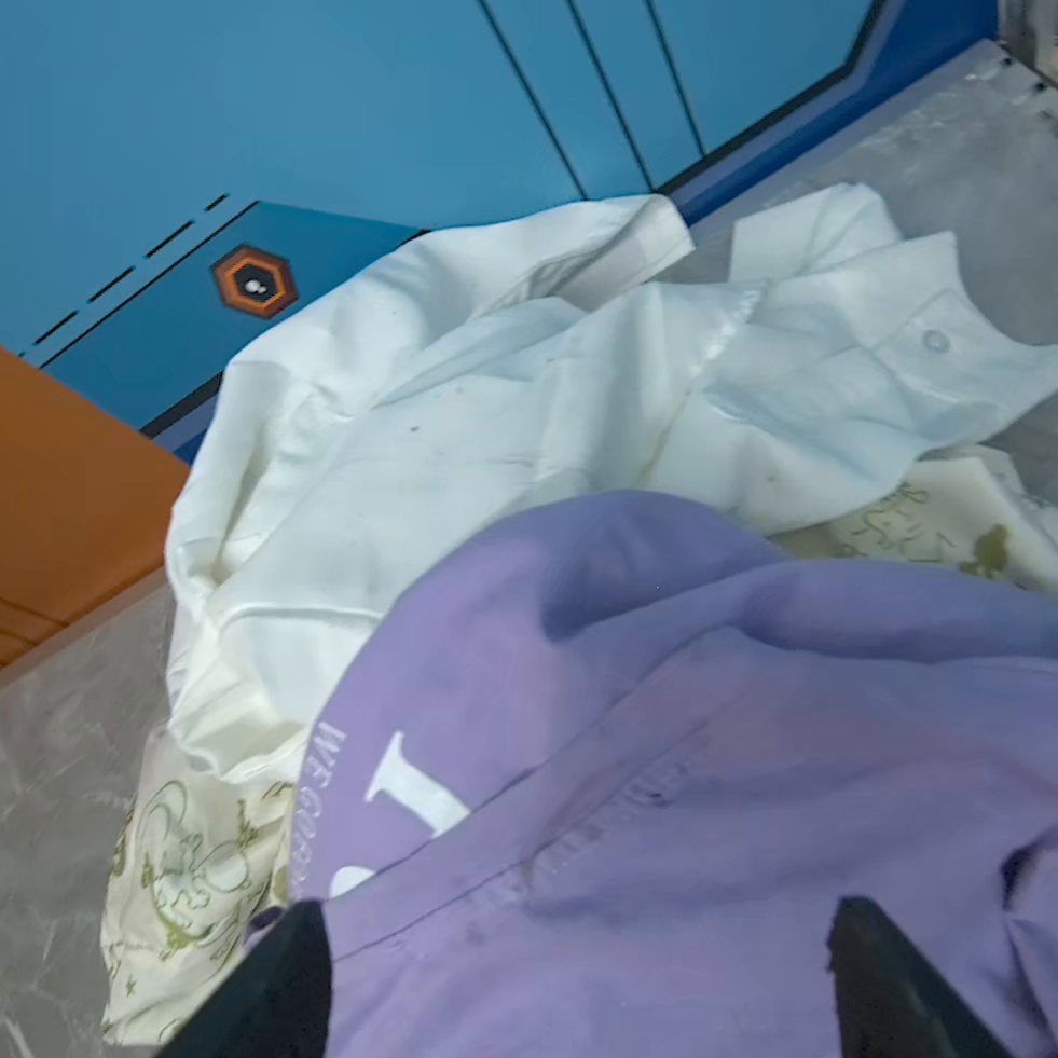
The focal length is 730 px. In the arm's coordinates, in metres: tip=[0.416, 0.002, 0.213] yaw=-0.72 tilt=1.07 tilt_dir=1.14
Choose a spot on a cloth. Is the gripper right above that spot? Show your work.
Cloth: pixel (657, 736)
Spot straight below the gripper: (768, 954)
Offset right in the image ≈ -0.012 m
Offset up in the image ≈ 0.041 m
Image right, in the arm's axes = (cos(yaw), sin(yaw)) = (cos(-0.72), sin(-0.72)) = (0.752, -0.659)
Image up, in the arm's axes = (-sin(yaw), cos(yaw)) = (0.659, 0.752)
Move = offset right · image right + offset up · image up = -0.012 · (0.752, -0.659) + 0.041 · (0.659, 0.752) = (0.018, 0.039) m
Target = tip + move = (0.416, 0.002) + (0.018, 0.039) = (0.434, 0.041) m
Length of the move = √(0.018² + 0.039²) = 0.043 m
Lined up (within 0.02 m)? 0.043 ≥ 0.02, so no
